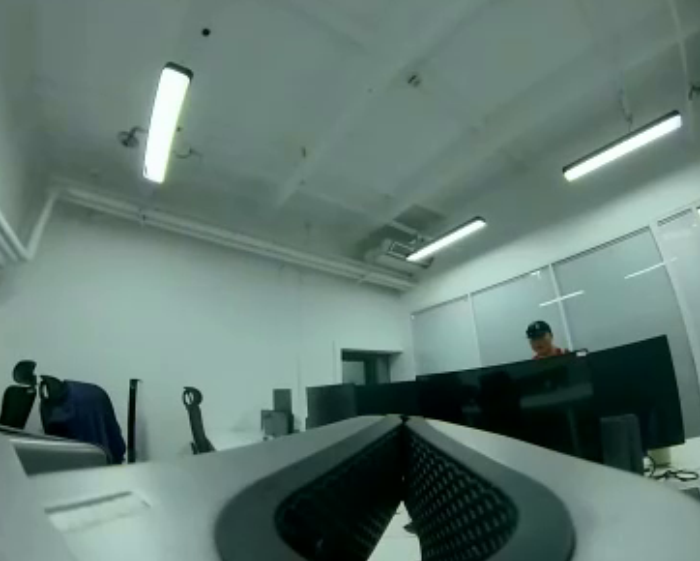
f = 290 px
Input: Give an estimate of the distance between the surface at (542, 293) and the surface at (321, 78). (Unit: feet) Digits only.
Output: 10.0
Input: From where this photo was taken, how far away is the surface at (321, 78) in feet? Digits only.
Output: 7.0
Input: Does the surface at (289, 149) or the surface at (561, 84) sit farther from the camera?
Output: surface at (289, 149)
Input: Please compare the surface at (542, 293) and the surface at (374, 343) and say which is nearer to the camera.
Output: surface at (542, 293)
Input: Find the distance between the surface at (277, 173) and the camera. (Unit: feet) Digits only.
Output: 10.4
